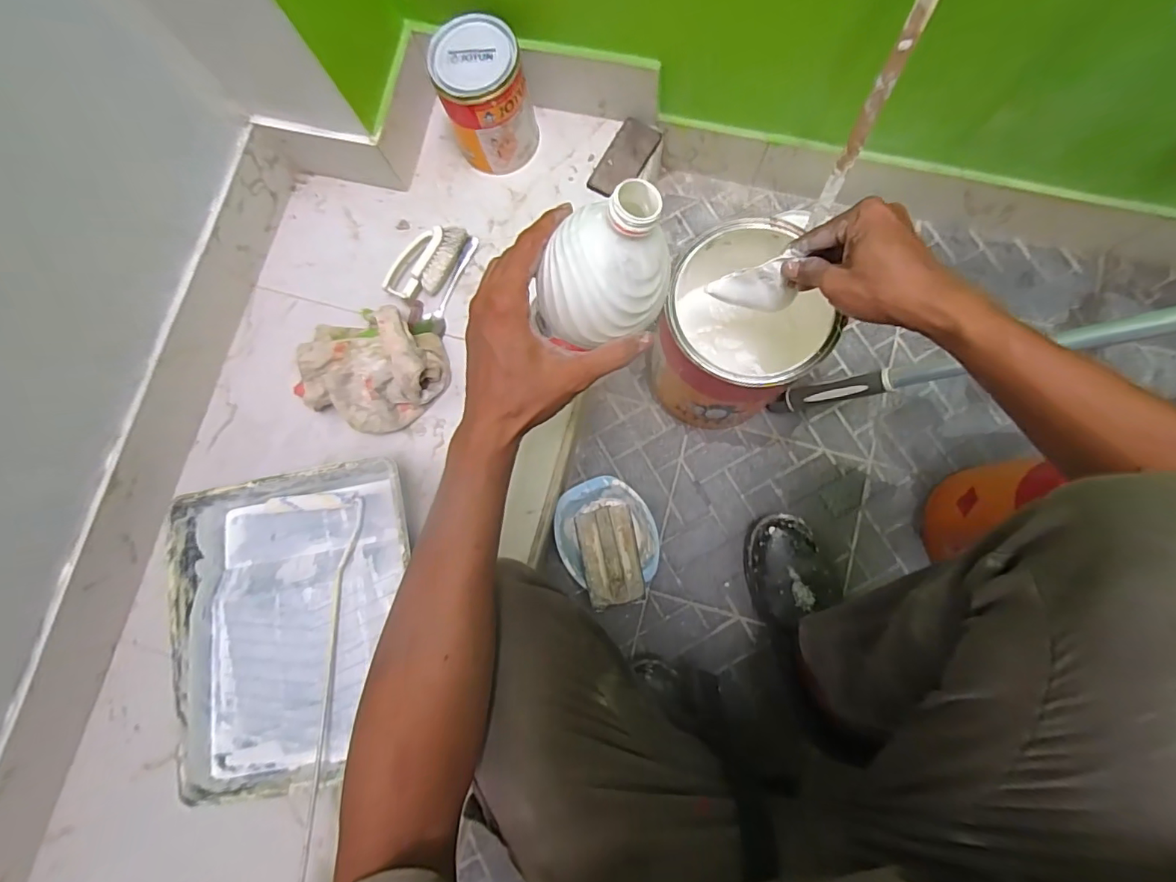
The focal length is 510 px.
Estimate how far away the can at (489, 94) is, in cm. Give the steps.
Edge pixels: (462, 15), (501, 174)
Actual size parallel to the image plane ≈ 21.2 cm
Size in the image = √((501 − 462)² + (174 − 15)²) = 164 px
Depth = focal length × actual size / size in the image = 510 × 21.2 / 164 = 65.9 cm
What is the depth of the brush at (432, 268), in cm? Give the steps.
Edge pixels: (451, 226), (404, 301)
Actual size parallel to the image plane ≈ 11.8 cm
Size in the image = √((451 − 404)² + (301 − 226)²) = 89 px
Depth = focal length × actual size / size in the image = 510 × 11.8 / 89 = 67.6 cm
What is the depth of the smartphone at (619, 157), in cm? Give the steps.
Edge pixels: (647, 124), (602, 195)
Actual size parallel to the image plane ≈ 11.6 cm
Size in the image = √((647 − 602)² + (195 − 124)²) = 84 px
Depth = focal length × actual size / size in the image = 510 × 11.6 / 84 = 70.4 cm
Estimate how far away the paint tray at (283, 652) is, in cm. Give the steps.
Edge pixels: (278, 476), (278, 794)
Actual size parallel to the image plane ≈ 38.2 cm
Size in the image = 794 − 476 = 318 px
Depth = focal length × actual size / size in the image = 510 × 38.2 / 318 = 61.3 cm
